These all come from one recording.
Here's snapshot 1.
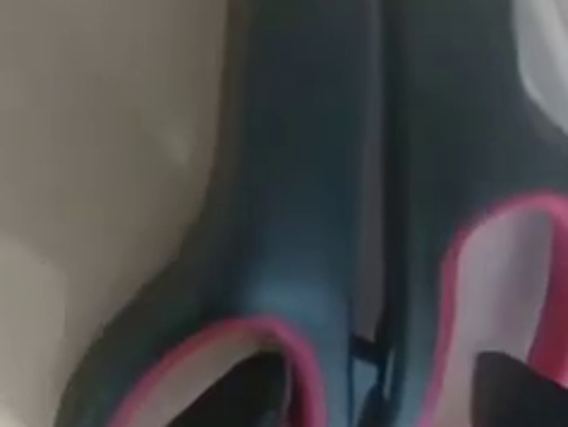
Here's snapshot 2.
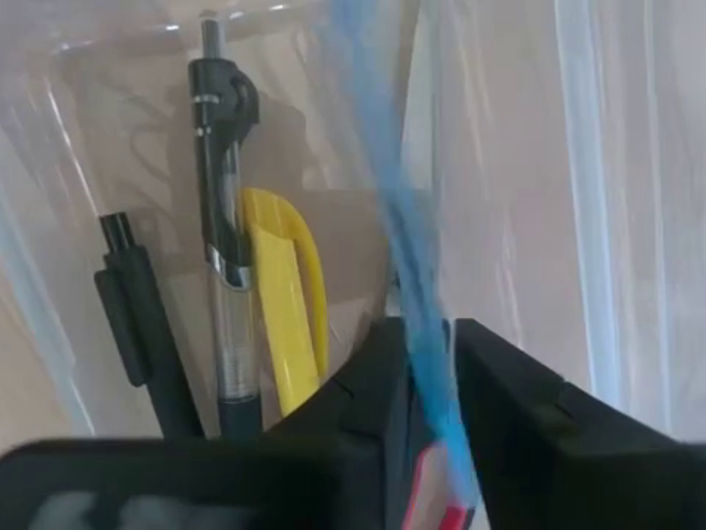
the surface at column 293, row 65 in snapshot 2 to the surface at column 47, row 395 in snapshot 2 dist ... 10.8 centimeters
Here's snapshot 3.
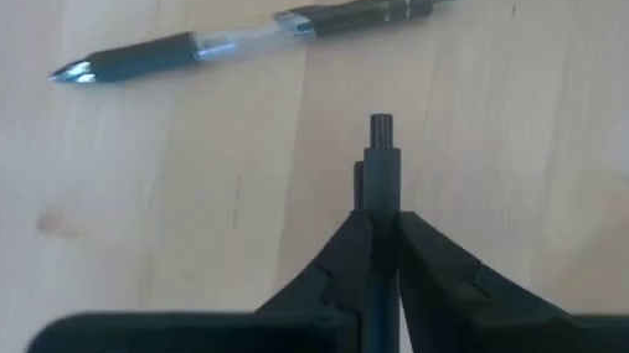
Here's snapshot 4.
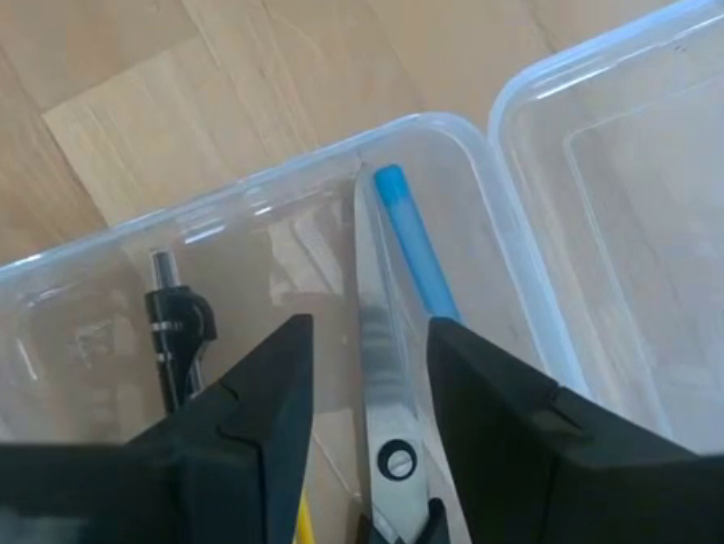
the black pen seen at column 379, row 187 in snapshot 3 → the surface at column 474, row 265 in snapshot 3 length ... 3.3 centimeters
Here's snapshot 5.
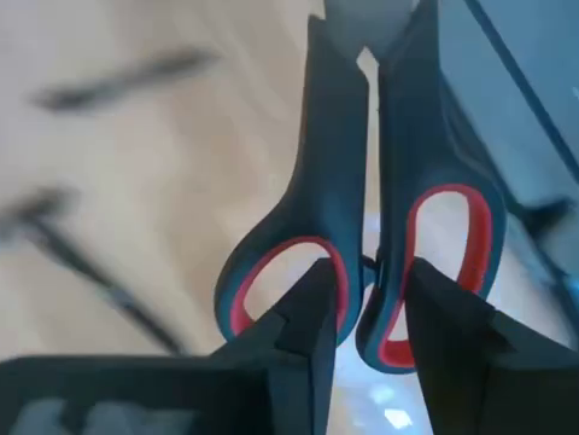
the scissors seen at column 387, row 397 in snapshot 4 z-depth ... 14.7 centimeters
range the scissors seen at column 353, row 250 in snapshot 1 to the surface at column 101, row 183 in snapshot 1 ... 3.3 centimeters
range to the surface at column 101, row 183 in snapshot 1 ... 8.9 centimeters
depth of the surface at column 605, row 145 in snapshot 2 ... 14.8 centimeters
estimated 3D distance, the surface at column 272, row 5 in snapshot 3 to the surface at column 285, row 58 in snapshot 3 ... 1.9 centimeters
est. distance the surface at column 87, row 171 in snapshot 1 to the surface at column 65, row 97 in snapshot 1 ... 0.9 centimeters
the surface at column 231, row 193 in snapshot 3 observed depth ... 14.7 centimeters
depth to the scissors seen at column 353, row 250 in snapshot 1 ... 10.0 centimeters
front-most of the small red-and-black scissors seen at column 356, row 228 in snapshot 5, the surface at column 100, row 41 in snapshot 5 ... the small red-and-black scissors seen at column 356, row 228 in snapshot 5
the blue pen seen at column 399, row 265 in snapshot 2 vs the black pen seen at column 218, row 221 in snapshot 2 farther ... the blue pen
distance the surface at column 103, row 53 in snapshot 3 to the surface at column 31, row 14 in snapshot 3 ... 3.5 centimeters
